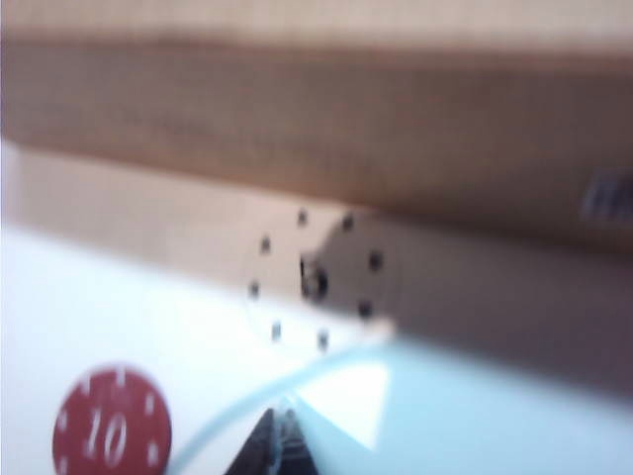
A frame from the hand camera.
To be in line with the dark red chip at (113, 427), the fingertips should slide 4.6 centimetres left.
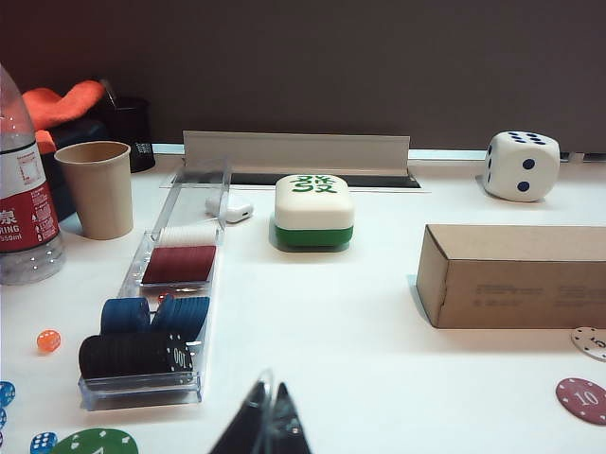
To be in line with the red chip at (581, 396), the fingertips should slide 19.7 centimetres right.
